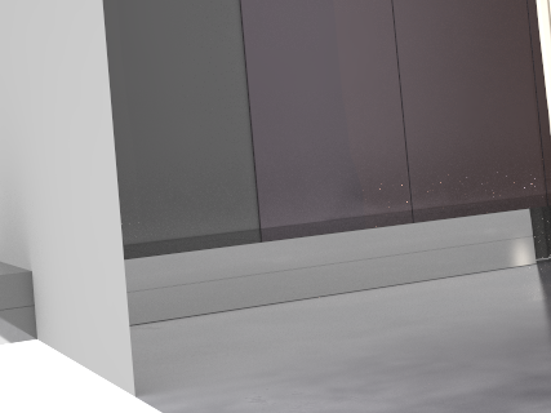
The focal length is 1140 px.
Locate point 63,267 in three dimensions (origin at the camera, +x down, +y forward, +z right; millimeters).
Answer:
(231, 4503, -813)

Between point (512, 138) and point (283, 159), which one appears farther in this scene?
point (512, 138)

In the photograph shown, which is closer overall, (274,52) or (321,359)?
(321,359)

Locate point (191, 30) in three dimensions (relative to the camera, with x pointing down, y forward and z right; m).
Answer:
(-1.00, 6.49, -0.48)

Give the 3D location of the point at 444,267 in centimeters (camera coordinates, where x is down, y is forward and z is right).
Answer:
(32, 594, 87)

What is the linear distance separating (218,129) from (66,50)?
2.46m

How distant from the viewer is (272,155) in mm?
6657

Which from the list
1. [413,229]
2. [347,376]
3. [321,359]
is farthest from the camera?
[413,229]

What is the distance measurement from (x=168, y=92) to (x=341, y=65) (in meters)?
1.08

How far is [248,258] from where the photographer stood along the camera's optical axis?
5532 mm

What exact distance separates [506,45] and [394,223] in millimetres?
1944

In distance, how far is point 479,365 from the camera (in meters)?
3.56

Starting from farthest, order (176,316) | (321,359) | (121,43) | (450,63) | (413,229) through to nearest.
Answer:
(450,63)
(121,43)
(413,229)
(176,316)
(321,359)

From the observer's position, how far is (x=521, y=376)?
3350 millimetres

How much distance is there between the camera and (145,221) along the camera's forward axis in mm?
6400

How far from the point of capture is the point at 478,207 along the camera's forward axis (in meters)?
6.68

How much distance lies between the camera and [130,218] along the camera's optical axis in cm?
637

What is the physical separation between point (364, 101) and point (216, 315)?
2057 mm

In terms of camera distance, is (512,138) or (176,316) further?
(512,138)

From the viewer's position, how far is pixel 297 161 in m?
6.72

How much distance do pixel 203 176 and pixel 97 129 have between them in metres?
2.73

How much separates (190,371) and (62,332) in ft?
2.75

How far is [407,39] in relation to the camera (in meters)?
6.99
